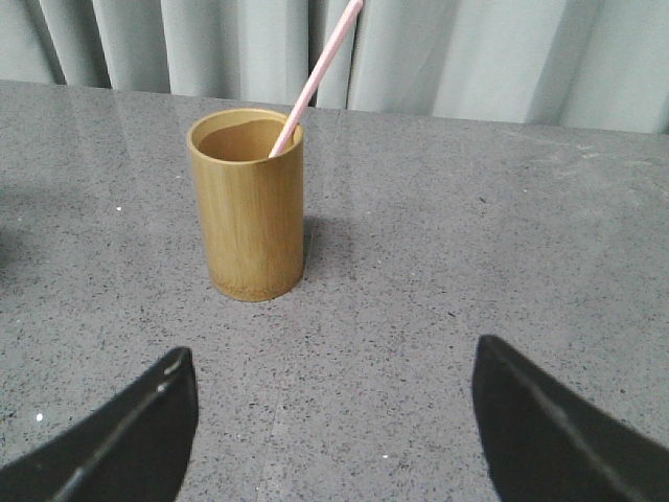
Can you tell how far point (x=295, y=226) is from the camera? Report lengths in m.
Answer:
0.391 m.
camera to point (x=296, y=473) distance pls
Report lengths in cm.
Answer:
30.6 cm.
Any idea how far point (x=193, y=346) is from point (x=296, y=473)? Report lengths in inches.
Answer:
4.8 in.
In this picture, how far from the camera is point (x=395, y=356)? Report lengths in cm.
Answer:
37.6 cm.
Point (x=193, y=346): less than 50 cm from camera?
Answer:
Yes.
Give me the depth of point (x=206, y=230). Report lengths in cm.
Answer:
38.4 cm.
